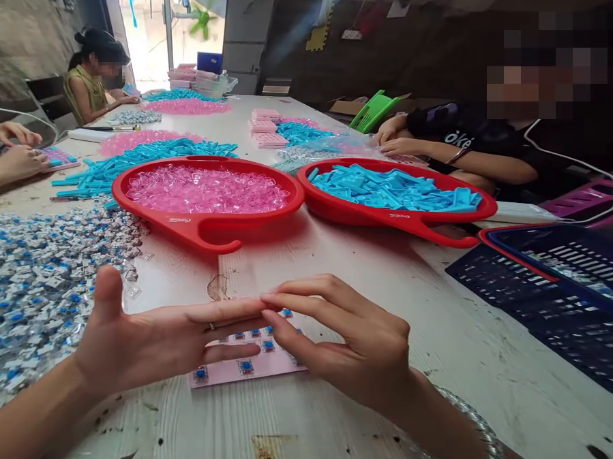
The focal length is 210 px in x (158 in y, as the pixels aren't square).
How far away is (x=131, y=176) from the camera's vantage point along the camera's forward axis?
11.51 inches

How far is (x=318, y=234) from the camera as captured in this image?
18.42 inches

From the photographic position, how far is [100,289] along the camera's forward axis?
10.5 centimetres

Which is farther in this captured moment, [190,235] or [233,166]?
[233,166]

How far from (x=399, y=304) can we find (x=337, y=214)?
196 millimetres

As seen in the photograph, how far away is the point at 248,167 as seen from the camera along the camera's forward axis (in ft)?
1.459

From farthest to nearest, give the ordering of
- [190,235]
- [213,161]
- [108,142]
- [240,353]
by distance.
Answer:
1. [108,142]
2. [213,161]
3. [190,235]
4. [240,353]

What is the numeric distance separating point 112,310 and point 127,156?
53.4 cm

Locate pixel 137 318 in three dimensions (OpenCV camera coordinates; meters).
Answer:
(-0.116, 0.089, 0.125)

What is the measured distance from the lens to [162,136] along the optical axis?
550mm

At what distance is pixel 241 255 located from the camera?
0.353 metres

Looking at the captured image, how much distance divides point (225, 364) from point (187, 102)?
149.3 cm

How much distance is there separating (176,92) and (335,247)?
5.651ft

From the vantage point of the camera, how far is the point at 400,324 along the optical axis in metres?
0.172

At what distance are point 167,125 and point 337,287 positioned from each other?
1108mm

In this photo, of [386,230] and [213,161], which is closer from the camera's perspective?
[213,161]

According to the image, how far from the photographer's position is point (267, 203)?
418 millimetres

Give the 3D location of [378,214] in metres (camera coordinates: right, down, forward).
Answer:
(0.099, -0.031, 0.401)

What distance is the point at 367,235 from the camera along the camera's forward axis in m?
0.513

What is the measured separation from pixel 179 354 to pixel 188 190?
32.3 centimetres

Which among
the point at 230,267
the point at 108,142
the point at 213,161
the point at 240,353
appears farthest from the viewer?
the point at 108,142

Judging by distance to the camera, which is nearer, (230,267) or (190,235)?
(190,235)

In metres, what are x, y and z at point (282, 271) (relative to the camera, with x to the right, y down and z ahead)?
(-0.036, 0.089, 0.355)
